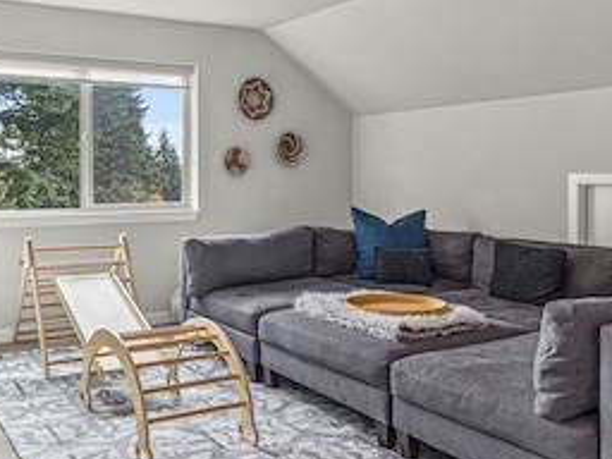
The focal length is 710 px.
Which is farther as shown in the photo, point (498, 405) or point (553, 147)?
point (553, 147)

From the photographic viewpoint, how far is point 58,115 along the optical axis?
520 cm

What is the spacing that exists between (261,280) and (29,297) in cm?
170

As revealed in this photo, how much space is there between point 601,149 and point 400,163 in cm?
178

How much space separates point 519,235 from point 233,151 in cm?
231

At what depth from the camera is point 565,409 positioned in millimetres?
2529

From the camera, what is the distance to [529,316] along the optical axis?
4.09m

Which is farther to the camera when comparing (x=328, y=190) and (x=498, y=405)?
(x=328, y=190)

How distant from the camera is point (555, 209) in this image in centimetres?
516

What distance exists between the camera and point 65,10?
16.5ft

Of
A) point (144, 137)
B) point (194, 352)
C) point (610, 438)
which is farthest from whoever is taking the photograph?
point (144, 137)

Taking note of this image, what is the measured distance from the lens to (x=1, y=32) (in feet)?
15.6

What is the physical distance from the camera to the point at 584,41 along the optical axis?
14.9ft

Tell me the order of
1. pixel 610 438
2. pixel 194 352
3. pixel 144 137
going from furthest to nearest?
pixel 144 137 > pixel 194 352 > pixel 610 438

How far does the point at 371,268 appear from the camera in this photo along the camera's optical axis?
5.12 m

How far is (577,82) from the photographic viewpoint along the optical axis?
194 inches

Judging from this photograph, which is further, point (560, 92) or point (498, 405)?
point (560, 92)

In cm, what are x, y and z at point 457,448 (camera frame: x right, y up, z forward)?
(56, -84, 297)

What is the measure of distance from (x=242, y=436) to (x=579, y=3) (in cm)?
303

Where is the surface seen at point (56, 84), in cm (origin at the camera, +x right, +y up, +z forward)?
(-193, 112, 517)

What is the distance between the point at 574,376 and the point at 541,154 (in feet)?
9.86

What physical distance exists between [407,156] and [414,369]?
3335 mm

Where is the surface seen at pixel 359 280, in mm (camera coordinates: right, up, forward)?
(338, -344, 5102)
